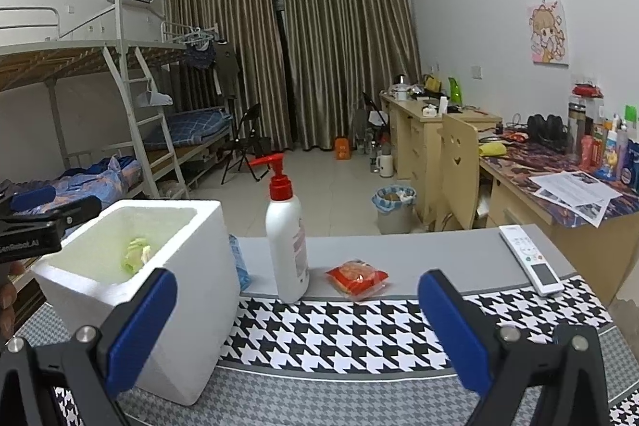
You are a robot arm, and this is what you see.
Prompt: What does the red packet measure across?
Response: Approximately 6.3 centimetres.

Prompt: Which is the far one, the box or the white remote?
Response: Probably the white remote.

Prompt: Range to the red packet?
Response: Roughly 38.5 centimetres.

